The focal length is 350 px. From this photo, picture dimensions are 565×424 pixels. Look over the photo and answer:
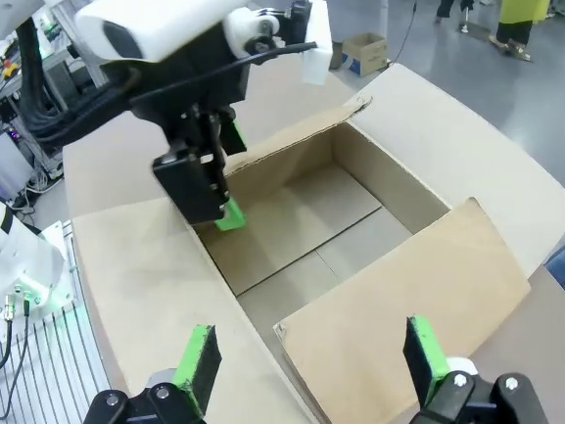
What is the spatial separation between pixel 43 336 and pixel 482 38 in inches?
128.84

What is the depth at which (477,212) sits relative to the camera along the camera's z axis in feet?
1.038

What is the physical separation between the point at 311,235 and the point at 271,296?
10.2 cm

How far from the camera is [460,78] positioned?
2.033 metres

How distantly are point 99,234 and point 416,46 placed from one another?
8.597 ft

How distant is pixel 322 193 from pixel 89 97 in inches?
15.28

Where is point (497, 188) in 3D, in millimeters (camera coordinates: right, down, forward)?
(249, -30, 357)

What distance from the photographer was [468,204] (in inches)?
12.57

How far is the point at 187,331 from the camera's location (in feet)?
0.980

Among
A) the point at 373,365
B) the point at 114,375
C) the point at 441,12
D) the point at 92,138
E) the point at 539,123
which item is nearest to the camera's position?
the point at 373,365

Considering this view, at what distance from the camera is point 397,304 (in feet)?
0.928

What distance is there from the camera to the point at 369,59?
2049 millimetres

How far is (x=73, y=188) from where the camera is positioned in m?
0.612

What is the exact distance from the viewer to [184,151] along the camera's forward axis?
0.708 feet

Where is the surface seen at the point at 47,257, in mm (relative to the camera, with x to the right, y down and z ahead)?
(-492, 87, 622)

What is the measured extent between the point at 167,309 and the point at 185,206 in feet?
0.415

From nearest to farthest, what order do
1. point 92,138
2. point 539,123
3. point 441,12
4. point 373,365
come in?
point 373,365, point 92,138, point 539,123, point 441,12

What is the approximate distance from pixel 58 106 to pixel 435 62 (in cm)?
243.9

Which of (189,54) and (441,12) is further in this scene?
(441,12)

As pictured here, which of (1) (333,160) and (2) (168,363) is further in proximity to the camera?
(1) (333,160)

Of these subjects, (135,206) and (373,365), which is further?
(135,206)

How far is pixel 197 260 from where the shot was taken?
364 millimetres

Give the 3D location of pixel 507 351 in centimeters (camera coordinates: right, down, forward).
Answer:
(27.8, 16.9, 35.1)
